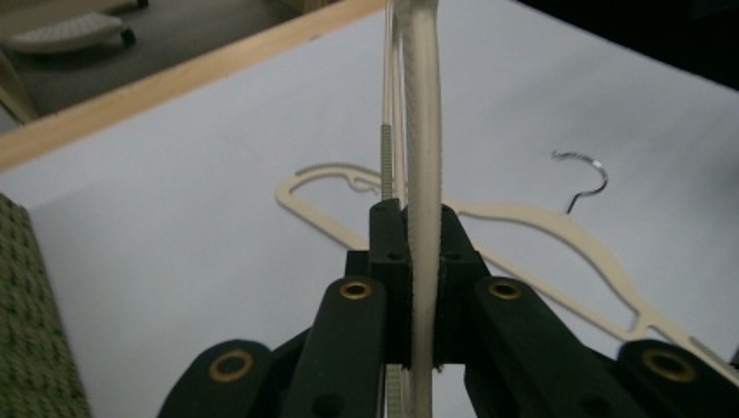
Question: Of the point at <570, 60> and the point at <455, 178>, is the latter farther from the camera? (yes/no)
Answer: no

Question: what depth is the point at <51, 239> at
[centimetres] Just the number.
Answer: 30.3

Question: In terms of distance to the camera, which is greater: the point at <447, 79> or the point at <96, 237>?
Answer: point at <447, 79>

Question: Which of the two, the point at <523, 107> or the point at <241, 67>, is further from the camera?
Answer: point at <241, 67>

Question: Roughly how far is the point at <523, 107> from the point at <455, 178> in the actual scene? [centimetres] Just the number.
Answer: 12.9

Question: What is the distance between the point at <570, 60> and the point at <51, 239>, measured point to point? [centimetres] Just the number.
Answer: 55.1

